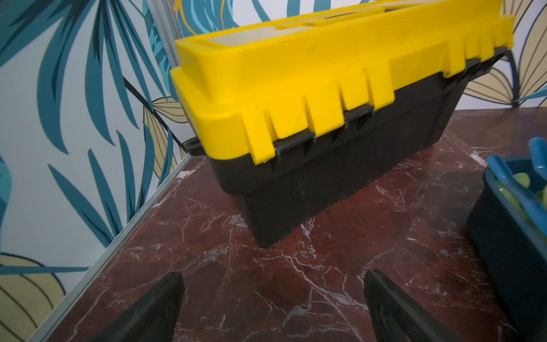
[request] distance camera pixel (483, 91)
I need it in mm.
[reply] 364mm
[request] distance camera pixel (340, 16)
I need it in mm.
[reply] 194mm
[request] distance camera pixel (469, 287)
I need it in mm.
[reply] 165mm
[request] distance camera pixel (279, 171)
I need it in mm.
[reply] 133mm
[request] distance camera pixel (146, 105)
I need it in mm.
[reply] 362mm
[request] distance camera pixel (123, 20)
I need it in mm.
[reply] 315mm
